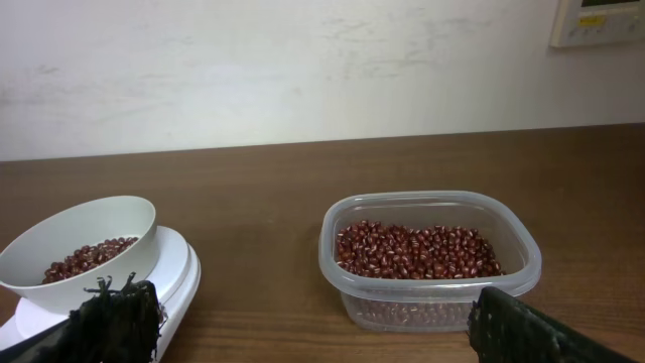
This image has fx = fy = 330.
Operator: What forward advance puts the fingertips level with the scale bowl at <60, 237>? Answer in centimetres.
Robot: Approx. 18.6 cm.
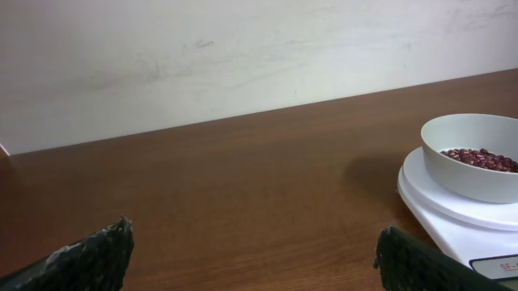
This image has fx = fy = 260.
Operator: What forward advance puts the fingertips level with the scale at <442, 212>? Answer in centimetres.
Robot: Approx. 13.7 cm.
